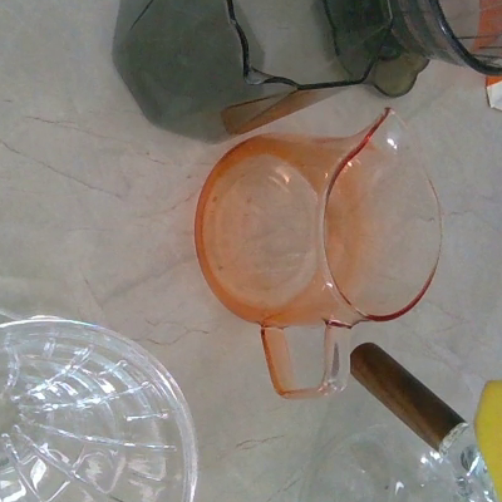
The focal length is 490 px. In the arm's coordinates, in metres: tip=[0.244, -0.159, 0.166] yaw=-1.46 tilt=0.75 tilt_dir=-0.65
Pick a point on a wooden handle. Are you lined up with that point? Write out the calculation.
Wooden handle: pixel (413, 402)
Where the gripper would land, going straight down: (49, 322)
Error right in the image: about 0.156 m
Error up in the image: about -0.044 m
Image right, in the arm's axes = (cos(yaw), sin(yaw)) = (cos(-1.46), sin(-1.46)) = (0.111, -0.994)
Image up, in the arm's axes = (-sin(yaw), cos(yaw)) = (0.994, 0.111)
Move = error right * image right + error up * image up = 0.156 * (0.111, -0.994) + (-0.044) * (0.994, 0.111) = (-0.026, -0.160) m
New position = tip + move = (0.244, -0.159) + (-0.026, -0.160) = (0.218, -0.319) m
Length of the move = sqrt((-0.026)^2 + (-0.160)^2) = 0.162 m
Lined up (within 0.02 m)? 0.162 >= 0.02, so no
